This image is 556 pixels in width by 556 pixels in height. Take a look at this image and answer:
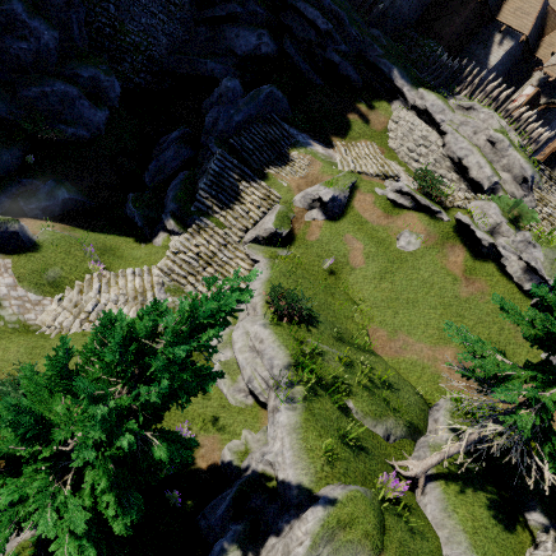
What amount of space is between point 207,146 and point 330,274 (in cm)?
1001

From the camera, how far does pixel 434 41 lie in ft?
107

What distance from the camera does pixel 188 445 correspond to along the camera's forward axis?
707 centimetres

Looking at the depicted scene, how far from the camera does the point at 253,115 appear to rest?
24.3 metres

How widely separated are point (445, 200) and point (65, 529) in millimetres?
21675

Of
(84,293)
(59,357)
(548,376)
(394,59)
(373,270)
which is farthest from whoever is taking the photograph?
(394,59)

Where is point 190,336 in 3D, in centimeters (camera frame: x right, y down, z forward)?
(-133, 87, 594)

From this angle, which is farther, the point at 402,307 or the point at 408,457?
the point at 402,307

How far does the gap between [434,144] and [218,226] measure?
15873mm

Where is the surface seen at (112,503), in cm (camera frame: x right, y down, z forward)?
(-284, 385, 658)

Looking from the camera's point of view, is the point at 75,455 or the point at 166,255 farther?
the point at 166,255

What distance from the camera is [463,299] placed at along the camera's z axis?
19119 millimetres

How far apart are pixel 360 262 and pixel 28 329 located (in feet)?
46.4

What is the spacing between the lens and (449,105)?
27.4 m

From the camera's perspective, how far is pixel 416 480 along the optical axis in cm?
1154

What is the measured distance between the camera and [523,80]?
115 ft

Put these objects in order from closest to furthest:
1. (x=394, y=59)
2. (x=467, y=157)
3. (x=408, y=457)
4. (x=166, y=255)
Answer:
(x=408, y=457), (x=166, y=255), (x=467, y=157), (x=394, y=59)

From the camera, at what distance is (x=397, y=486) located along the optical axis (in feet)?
31.4

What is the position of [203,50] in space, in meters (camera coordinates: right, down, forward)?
(-4.90, -14.50, 26.08)

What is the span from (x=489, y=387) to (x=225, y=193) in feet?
45.9

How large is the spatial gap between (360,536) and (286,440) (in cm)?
247

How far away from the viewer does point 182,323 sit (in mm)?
5721

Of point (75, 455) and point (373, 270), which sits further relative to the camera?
point (373, 270)
